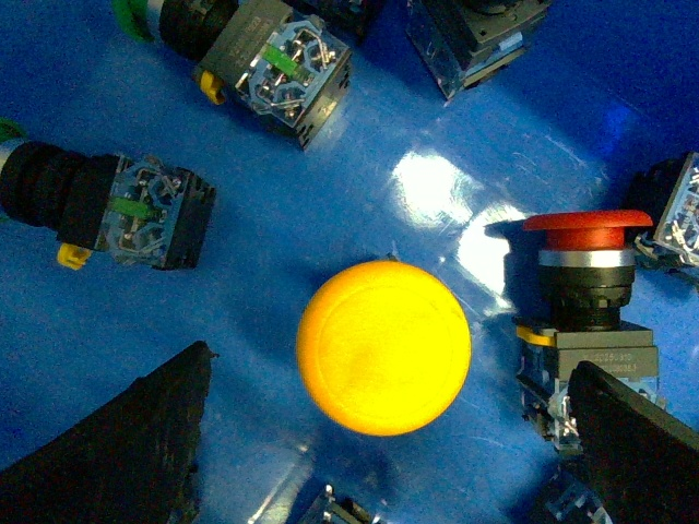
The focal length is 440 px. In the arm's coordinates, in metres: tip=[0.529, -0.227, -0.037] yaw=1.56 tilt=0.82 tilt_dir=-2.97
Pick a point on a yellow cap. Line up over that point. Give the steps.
Yellow cap: pixel (382, 345)
Spot straight below the gripper: (387, 360)
Gap right in the image ≈ 0.000 m
Gap up in the image ≈ 0.002 m
Image right, in the arm's axes = (cos(yaw), sin(yaw)) = (cos(1.56), sin(1.56)) = (0.011, 1.000)
Image up, in the arm's axes = (-sin(yaw), cos(yaw)) = (-1.000, 0.011)
Move = gap right * image right + gap up * image up = 0.000 * (0.011, 1.000) + 0.002 * (-1.000, 0.011) = (-0.002, 0.000) m
Goal = tip + move = (0.529, -0.227) + (-0.002, 0.000) = (0.527, -0.227) m
Length of the move = sqrt((-0.002)^2 + 0.000^2) = 0.002 m
Lined up before the move (within 0.02 m)? 0.002 < 0.02, so yes
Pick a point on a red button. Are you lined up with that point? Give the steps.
Red button: pixel (587, 234)
Spot straight below the gripper: (387, 360)
Gap right in the image ≈ 0.059 m
Gap up in the image ≈ 0.041 m
Image right, in the arm's axes = (cos(yaw), sin(yaw)) = (cos(1.56), sin(1.56)) = (0.011, 1.000)
Image up, in the arm's axes = (-sin(yaw), cos(yaw)) = (-1.000, 0.011)
Move = gap right * image right + gap up * image up = 0.059 * (0.011, 1.000) + 0.041 * (-1.000, 0.011) = (-0.040, 0.059) m
Goal = tip + move = (0.529, -0.227) + (-0.040, 0.059) = (0.489, -0.168) m
Length of the move = sqrt((-0.040)^2 + 0.059^2) = 0.071 m
Lined up (within 0.02 m)? 0.071 >= 0.02, so no
